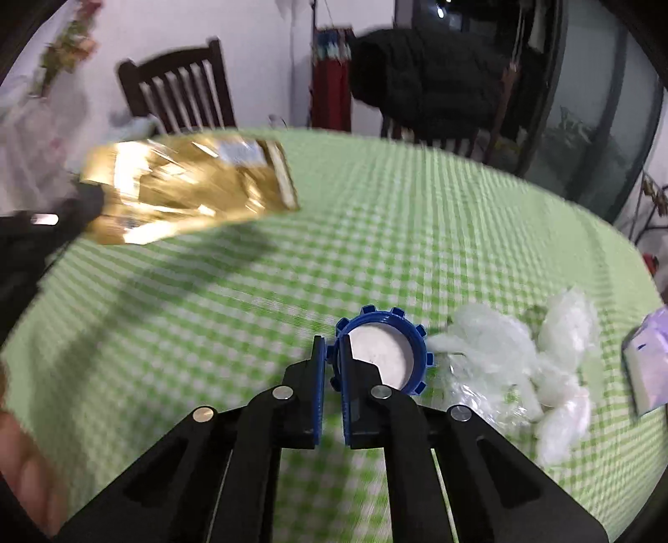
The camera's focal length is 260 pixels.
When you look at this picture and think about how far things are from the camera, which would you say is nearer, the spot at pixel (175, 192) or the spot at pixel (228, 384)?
The spot at pixel (175, 192)

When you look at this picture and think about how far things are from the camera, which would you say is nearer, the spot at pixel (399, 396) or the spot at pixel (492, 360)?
The spot at pixel (399, 396)

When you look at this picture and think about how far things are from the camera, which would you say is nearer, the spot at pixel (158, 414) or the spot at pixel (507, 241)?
The spot at pixel (158, 414)

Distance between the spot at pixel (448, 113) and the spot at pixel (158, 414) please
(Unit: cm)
Roughly 82.7 cm

